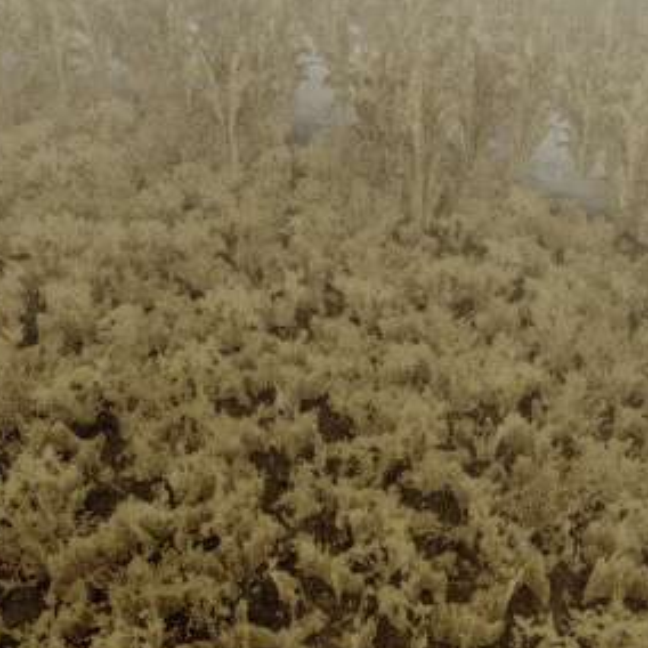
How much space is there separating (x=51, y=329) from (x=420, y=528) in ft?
12.7

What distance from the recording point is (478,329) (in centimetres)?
711

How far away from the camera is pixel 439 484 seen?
5.66m

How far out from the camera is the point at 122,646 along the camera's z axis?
468 cm

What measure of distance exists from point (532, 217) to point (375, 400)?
155 inches

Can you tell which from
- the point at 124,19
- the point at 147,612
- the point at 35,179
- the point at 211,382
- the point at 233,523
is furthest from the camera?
the point at 124,19

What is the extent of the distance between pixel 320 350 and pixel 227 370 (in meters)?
0.84

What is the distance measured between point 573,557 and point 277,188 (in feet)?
17.4

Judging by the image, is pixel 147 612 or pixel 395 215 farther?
pixel 395 215

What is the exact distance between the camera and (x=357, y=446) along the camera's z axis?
18.2 feet

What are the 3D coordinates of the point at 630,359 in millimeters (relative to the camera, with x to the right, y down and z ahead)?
(2680, 289, 6225)

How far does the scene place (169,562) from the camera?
16.2 ft

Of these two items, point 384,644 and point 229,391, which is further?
point 229,391

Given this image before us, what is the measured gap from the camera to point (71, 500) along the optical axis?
555cm

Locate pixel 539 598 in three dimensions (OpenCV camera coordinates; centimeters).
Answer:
(149, 186, 507)

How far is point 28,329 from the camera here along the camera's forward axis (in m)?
7.34

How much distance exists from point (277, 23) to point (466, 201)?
404 centimetres

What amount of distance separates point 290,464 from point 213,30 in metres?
8.51

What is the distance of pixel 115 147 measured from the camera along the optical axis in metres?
8.87

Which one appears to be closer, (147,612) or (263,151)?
(147,612)

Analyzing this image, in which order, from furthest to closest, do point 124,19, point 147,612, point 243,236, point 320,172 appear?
point 124,19 → point 320,172 → point 243,236 → point 147,612

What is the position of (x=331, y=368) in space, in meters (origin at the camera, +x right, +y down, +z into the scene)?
(0.09, 0.35, 6.24)

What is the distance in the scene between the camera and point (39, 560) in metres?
5.17
